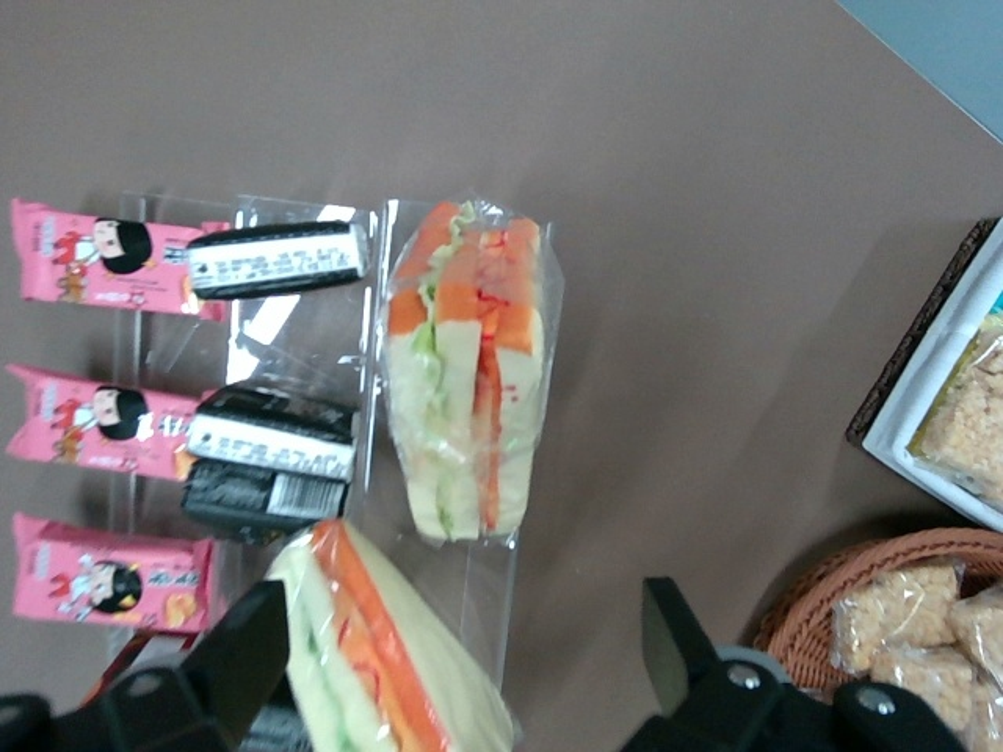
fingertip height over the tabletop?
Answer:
The fingertips are 27.9 cm off the tabletop.
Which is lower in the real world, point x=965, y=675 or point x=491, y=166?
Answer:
Of point x=965, y=675 and point x=491, y=166, point x=491, y=166 is lower.
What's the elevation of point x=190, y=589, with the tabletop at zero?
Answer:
Measured up from the tabletop, point x=190, y=589 is at 6.4 cm.
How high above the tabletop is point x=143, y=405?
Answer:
Measured up from the tabletop, point x=143, y=405 is at 6.6 cm.
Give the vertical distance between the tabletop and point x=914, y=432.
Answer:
Measured up from the tabletop, point x=914, y=432 is at 5.3 cm.
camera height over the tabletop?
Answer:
The lens's height over the tabletop is 42.5 cm.
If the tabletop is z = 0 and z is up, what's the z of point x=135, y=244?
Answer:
Relative to the tabletop, the height of point x=135, y=244 is 6.5 cm.
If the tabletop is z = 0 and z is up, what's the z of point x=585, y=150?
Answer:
Point x=585, y=150 is 0.0 cm above the tabletop.
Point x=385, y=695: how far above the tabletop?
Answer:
Point x=385, y=695 is 21.3 cm above the tabletop.
